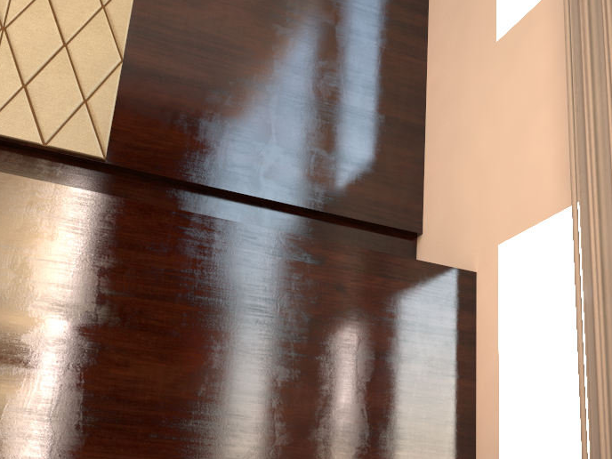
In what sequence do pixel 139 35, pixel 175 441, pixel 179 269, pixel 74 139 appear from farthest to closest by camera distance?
1. pixel 139 35
2. pixel 74 139
3. pixel 179 269
4. pixel 175 441

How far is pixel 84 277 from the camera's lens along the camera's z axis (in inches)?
130

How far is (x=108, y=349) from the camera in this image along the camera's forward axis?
3.23 metres

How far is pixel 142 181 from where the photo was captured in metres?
4.23

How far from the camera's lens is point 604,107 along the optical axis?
3237 millimetres

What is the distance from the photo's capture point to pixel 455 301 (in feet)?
12.8

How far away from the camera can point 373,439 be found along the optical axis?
3511mm

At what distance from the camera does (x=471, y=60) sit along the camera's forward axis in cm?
455

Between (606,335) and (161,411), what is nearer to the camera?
(606,335)

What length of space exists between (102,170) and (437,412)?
2.11 meters

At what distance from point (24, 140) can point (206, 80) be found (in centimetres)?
106

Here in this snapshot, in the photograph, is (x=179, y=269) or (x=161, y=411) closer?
(x=161, y=411)

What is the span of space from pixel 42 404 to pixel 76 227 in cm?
74

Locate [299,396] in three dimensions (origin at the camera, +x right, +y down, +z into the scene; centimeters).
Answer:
(-3, 74, 346)

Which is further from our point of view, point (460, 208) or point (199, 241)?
point (460, 208)

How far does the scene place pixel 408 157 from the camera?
4831mm

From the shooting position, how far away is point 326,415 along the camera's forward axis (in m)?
3.47

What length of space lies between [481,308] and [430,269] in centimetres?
32

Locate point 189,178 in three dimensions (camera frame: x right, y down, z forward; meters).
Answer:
(-0.62, -0.27, 4.26)

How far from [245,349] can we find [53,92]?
1722mm

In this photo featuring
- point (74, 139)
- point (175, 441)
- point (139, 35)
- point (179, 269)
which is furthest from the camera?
point (139, 35)

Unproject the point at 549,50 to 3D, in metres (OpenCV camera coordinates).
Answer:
(1.17, -0.86, 3.81)

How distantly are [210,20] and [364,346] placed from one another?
2163 millimetres
